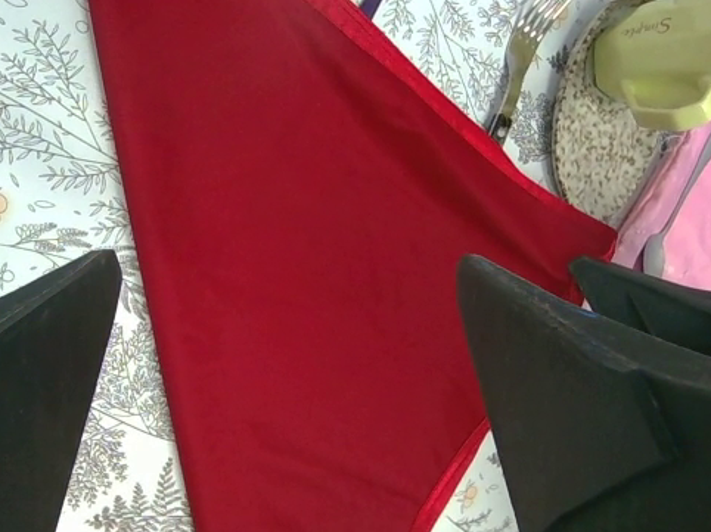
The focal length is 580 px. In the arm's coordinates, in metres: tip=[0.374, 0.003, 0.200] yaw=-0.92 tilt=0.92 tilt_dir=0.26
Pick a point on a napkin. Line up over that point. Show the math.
Napkin: pixel (310, 190)
Where the gripper would land: (141, 213)
Error right in the image ≈ 0.100 m
Error up in the image ≈ 0.011 m
Image right, in the arm's axes = (cos(yaw), sin(yaw)) = (cos(-0.92), sin(-0.92)) = (0.606, -0.796)
Image up, in the arm's axes = (-sin(yaw), cos(yaw)) = (0.796, 0.606)
Move = error right × image right + error up × image up = 0.100 × (0.606, -0.796) + 0.011 × (0.796, 0.606) = (0.069, -0.073) m
New position = tip + move = (0.374, 0.003) + (0.069, -0.073) = (0.443, -0.070) m
Distance to move = √(0.069² + (-0.073)²) = 0.100 m
Lined up already (within 0.02 m)? 0.100 ≥ 0.02, so no
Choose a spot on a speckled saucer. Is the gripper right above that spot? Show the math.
Speckled saucer: pixel (602, 154)
Where the gripper would land: (141, 213)
Error right in the image ≈ 0.346 m
Error up in the image ≈ 0.034 m
Image right, in the arm's axes = (cos(yaw), sin(yaw)) = (cos(-0.92), sin(-0.92)) = (0.606, -0.796)
Image up, in the arm's axes = (-sin(yaw), cos(yaw)) = (0.796, 0.606)
Move = error right × image right + error up × image up = 0.346 × (0.606, -0.796) + 0.034 × (0.796, 0.606) = (0.237, -0.255) m
New position = tip + move = (0.374, 0.003) + (0.237, -0.255) = (0.611, -0.252) m
Distance to move = √(0.237² + (-0.255)²) = 0.348 m
Lined up (within 0.02 m)? 0.348 ≥ 0.02, so no
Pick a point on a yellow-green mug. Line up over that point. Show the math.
Yellow-green mug: pixel (691, 59)
Where the gripper would land: (141, 213)
Error right in the image ≈ 0.310 m
Error up in the image ≈ 0.091 m
Image right, in the arm's axes = (cos(yaw), sin(yaw)) = (cos(-0.92), sin(-0.92)) = (0.606, -0.796)
Image up, in the arm's axes = (-sin(yaw), cos(yaw)) = (0.796, 0.606)
Move = error right × image right + error up × image up = 0.310 × (0.606, -0.796) + 0.091 × (0.796, 0.606) = (0.260, -0.192) m
New position = tip + move = (0.374, 0.003) + (0.260, -0.192) = (0.634, -0.189) m
Distance to move = √(0.260² + (-0.192)²) = 0.323 m
Lined up already (within 0.02 m)? 0.323 ≥ 0.02, so no
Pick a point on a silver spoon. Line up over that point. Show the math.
Silver spoon: pixel (654, 254)
Where the gripper would land: (141, 213)
Error right in the image ≈ 0.414 m
Error up in the image ≈ -0.047 m
Image right, in the arm's axes = (cos(yaw), sin(yaw)) = (cos(-0.92), sin(-0.92)) = (0.606, -0.796)
Image up, in the arm's axes = (-sin(yaw), cos(yaw)) = (0.796, 0.606)
Move = error right × image right + error up × image up = 0.414 × (0.606, -0.796) + (-0.047) × (0.796, 0.606) = (0.213, -0.358) m
New position = tip + move = (0.374, 0.003) + (0.213, -0.358) = (0.587, -0.355) m
Distance to move = √(0.213² + (-0.358)²) = 0.417 m
Lined up already (within 0.02 m)? 0.417 ≥ 0.02, so no
